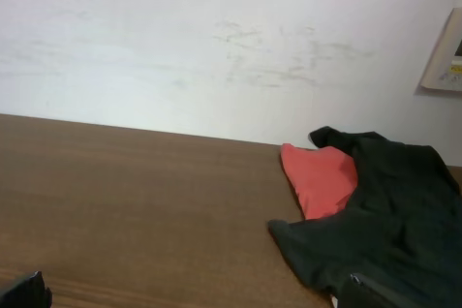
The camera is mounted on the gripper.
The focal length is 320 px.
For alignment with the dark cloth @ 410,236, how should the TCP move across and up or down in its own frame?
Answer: 10 inches to the right; 6 inches down
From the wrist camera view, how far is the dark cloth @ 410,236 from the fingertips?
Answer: 15 inches
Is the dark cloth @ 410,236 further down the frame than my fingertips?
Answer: no
